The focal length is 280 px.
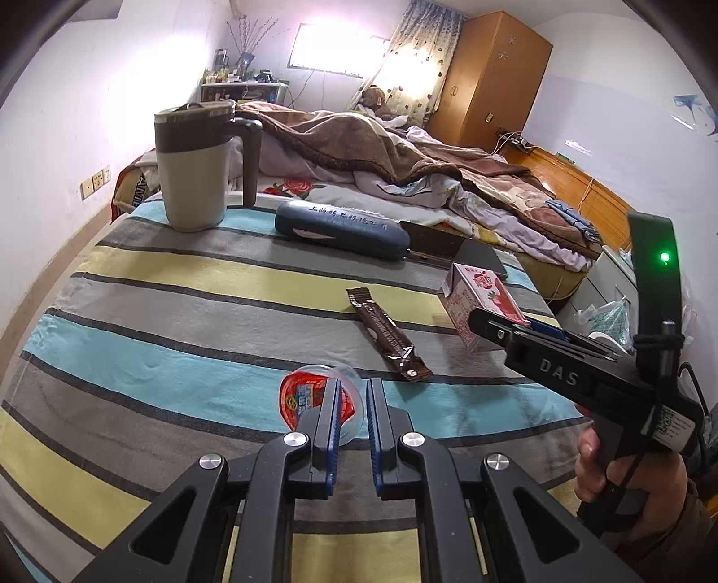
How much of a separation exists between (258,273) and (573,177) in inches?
73.72

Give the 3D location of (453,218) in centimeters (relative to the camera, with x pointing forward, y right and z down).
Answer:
(74.1, 28.7, -28.4)

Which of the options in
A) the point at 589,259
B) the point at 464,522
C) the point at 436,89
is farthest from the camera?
the point at 436,89

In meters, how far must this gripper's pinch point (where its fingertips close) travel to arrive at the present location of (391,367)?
0.07

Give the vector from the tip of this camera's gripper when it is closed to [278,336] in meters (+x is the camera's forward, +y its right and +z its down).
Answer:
(0.061, -0.055, -0.020)

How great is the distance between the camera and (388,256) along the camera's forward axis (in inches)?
11.34

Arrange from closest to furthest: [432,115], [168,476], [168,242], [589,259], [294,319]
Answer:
1. [168,476]
2. [294,319]
3. [168,242]
4. [589,259]
5. [432,115]

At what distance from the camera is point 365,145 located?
73.2 cm

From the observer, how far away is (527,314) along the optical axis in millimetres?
294

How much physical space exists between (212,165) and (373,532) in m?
0.32

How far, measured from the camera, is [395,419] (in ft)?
0.30

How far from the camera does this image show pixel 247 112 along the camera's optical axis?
0.51 meters

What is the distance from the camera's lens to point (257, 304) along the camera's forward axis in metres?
0.21

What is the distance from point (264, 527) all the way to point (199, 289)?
202 millimetres

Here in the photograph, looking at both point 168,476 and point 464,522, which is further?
point 168,476

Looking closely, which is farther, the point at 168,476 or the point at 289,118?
the point at 289,118

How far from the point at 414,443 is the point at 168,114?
0.987 ft

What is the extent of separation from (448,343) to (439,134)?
251.6cm

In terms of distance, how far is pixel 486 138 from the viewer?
1703mm

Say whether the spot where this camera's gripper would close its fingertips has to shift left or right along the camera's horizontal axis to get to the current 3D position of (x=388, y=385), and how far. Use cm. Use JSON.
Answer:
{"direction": "right", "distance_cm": 2.3}

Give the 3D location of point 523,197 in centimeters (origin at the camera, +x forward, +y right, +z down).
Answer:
(108.0, 81.5, -57.0)

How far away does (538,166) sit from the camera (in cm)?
142.6

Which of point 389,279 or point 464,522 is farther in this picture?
point 389,279

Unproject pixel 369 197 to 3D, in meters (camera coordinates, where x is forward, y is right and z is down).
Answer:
(0.702, 0.038, -0.318)

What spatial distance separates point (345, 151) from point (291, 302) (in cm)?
67.3

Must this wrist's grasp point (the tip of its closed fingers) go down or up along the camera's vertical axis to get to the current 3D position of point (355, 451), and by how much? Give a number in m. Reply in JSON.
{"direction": "down", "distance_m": 0.045}

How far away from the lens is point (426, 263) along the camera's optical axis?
1.018 feet
